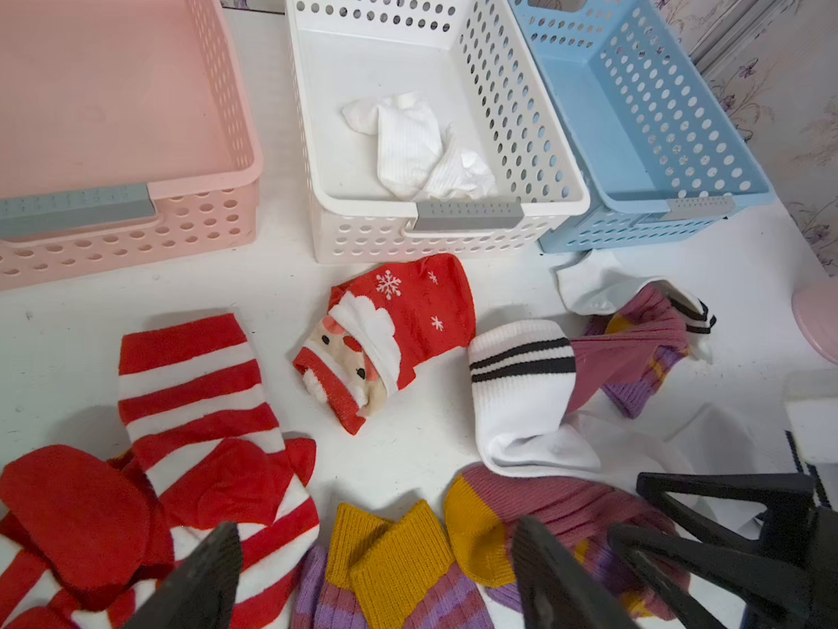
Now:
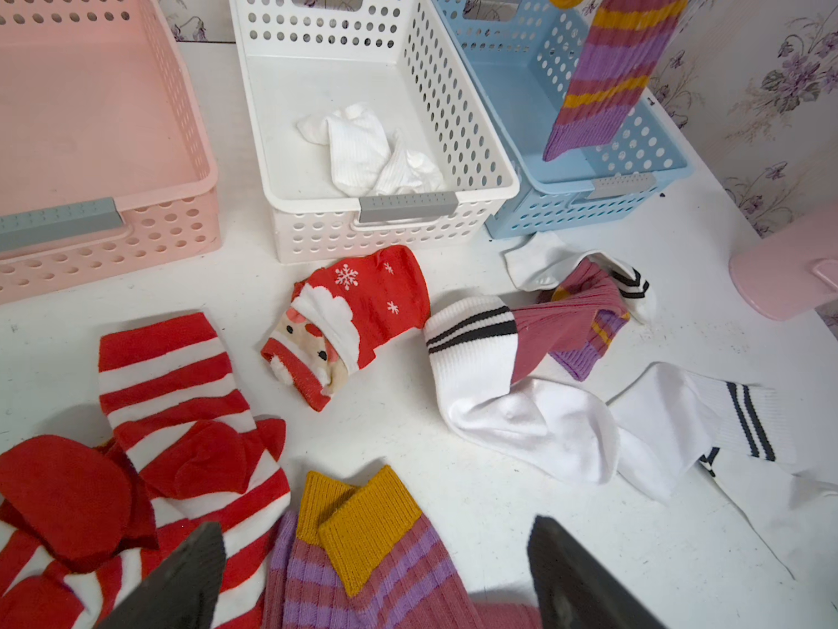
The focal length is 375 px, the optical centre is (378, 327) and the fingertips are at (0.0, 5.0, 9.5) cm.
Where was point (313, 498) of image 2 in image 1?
[345, 535]
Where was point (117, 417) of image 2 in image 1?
[137, 429]
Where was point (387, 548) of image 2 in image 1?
[420, 595]
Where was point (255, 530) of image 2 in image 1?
[281, 567]
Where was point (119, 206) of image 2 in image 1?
[152, 193]
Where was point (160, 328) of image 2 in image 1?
[187, 330]
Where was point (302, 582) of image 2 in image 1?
out of view
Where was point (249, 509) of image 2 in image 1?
[275, 542]
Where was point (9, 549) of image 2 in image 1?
[13, 570]
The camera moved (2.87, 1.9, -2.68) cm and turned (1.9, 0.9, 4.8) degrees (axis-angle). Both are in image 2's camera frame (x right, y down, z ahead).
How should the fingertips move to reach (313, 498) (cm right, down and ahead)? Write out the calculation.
In image 1: (345, 535)
Lens distortion: small
Without the rotation = (345, 535) rotated by (-1.9, -0.9, -4.8) degrees = (357, 554)
Shift in y = 554 − 498 = 56 px
Pixels from centre = 554 − 327 = 227 px
Depth = (focal length × move down − pixels from centre × move ahead) / shift = (375 × 1.9 − 227 × (-2.68)) / 56 = (712.5 − (-608.36)) / 56 = 1320.86 / 56 = 23.6 cm
Right of the camera ≈ -4.1 cm
Down from the camera ≈ 10.1 cm
From the fingertips = (right, down, depth) − fingertips = (-4.1, 10.1, 23.6) − (0.0, 5.0, 9.5) = (-4.1, 5.1, 14.1) cm
Between the fingers? no
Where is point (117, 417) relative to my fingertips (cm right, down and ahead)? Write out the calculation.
In image 1: (137, 429)
Lens distortion: small
Without the rotation = (137, 429) rotated by (-1.9, -0.9, -4.8) degrees = (136, 464)
Shift in y = 464 − 417 = 47 px
Pixels from centre = 464 − 327 = 137 px
Depth = (focal length × move down − pixels from centre × move ahead) / shift = (375 × 1.9 − 137 × (-2.68)) / 47 = (712.5 − (-367.16)) / 47 = 1079.66 / 47 = 23.0 cm
Right of the camera ≈ -16.1 cm
Down from the camera ≈ 5.2 cm
From the fingertips = (right, down, depth) − fingertips = (-16.1, 5.2, 23.0) − (0.0, 5.0, 9.5) = (-16.1, 0.2, 13.5) cm
Between the fingers? no
